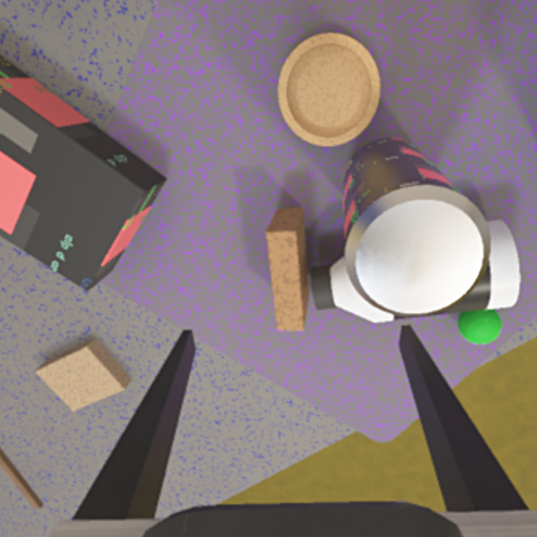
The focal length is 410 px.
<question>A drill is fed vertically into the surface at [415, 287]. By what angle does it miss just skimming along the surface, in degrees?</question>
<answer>90°.</answer>
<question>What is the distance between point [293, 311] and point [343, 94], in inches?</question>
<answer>5 in.</answer>
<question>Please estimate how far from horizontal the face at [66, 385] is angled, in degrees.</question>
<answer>0°.</answer>
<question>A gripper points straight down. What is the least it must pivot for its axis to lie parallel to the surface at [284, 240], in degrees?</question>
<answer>90°.</answer>
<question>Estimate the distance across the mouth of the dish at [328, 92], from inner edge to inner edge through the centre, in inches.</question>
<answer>2 in.</answer>
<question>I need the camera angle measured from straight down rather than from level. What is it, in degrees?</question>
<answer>26°.</answer>
